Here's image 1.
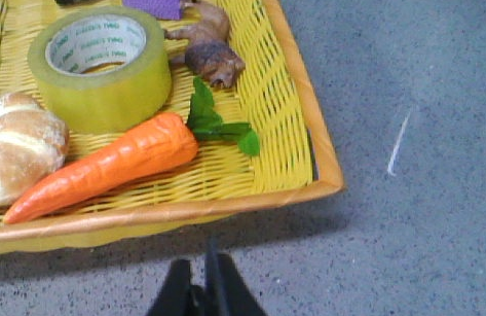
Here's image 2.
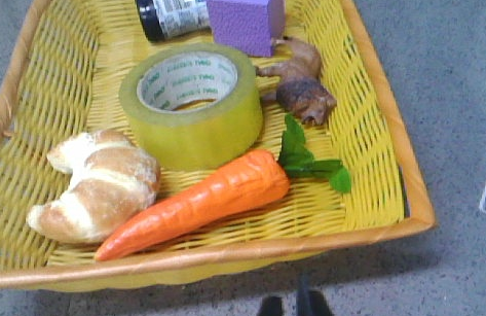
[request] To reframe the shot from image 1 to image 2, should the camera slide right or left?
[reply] Left
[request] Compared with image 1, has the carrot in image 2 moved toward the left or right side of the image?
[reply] Right
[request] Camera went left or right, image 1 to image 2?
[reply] Left
